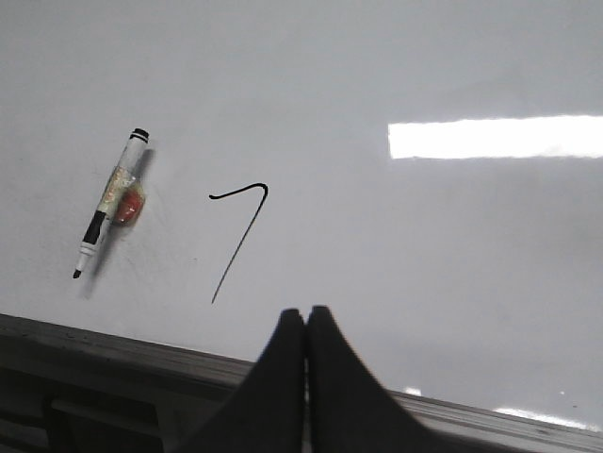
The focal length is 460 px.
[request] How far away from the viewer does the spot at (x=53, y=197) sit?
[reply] ~0.446 meters
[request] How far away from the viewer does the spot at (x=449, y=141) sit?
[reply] ~0.338 meters
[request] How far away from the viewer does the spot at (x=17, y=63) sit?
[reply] ~0.536 meters
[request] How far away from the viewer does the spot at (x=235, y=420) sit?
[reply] ~0.068 meters
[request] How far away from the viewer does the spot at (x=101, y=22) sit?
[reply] ~0.512 meters
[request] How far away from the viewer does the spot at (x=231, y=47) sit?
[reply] ~0.438 meters
